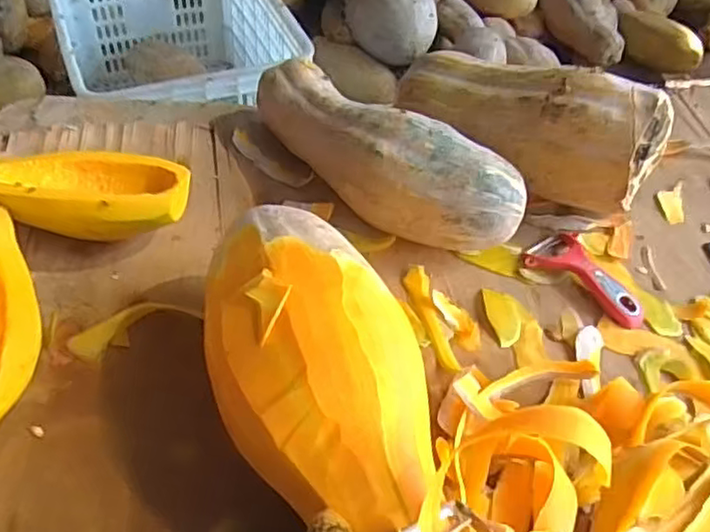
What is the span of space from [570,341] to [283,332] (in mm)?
310

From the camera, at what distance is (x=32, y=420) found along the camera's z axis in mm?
501

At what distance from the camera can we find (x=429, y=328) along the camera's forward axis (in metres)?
0.611

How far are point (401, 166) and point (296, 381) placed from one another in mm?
264

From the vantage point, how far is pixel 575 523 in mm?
483

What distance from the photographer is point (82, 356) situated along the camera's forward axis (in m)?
0.545

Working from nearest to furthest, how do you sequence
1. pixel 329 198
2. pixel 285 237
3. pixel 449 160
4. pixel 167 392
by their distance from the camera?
1. pixel 285 237
2. pixel 167 392
3. pixel 449 160
4. pixel 329 198

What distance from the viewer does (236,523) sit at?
1.541ft

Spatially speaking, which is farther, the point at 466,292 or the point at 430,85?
the point at 430,85

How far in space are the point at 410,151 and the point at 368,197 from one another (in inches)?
2.33

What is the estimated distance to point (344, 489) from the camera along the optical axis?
0.398 metres

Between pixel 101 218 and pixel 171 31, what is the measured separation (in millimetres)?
892

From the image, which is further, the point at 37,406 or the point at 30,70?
the point at 30,70

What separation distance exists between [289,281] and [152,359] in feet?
0.592

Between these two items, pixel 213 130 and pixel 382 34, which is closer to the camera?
pixel 213 130

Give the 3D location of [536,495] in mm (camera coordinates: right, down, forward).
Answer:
(139, 177, 500)

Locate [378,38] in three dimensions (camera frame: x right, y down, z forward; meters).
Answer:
(0.046, -0.453, 1.290)

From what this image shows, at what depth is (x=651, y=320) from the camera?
63.5cm

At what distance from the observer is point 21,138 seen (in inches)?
27.96

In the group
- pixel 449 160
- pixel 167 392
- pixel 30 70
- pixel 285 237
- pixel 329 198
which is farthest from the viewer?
pixel 30 70

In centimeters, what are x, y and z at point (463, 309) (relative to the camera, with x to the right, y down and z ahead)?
(10.3, 4.1, 61.8)

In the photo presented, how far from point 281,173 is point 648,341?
0.412 meters

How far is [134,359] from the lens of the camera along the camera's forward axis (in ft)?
1.809
